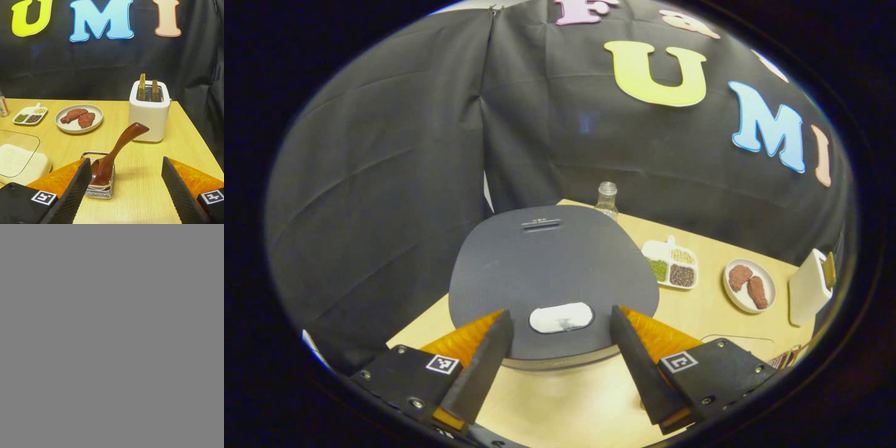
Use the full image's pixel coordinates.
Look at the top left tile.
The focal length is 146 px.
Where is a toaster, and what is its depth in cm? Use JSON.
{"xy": [149, 113], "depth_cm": 42.0}
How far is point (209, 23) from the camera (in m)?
0.71
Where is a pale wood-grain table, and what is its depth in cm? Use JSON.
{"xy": [148, 206], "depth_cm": 24.0}
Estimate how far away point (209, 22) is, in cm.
71.0
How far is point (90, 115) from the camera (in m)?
0.59
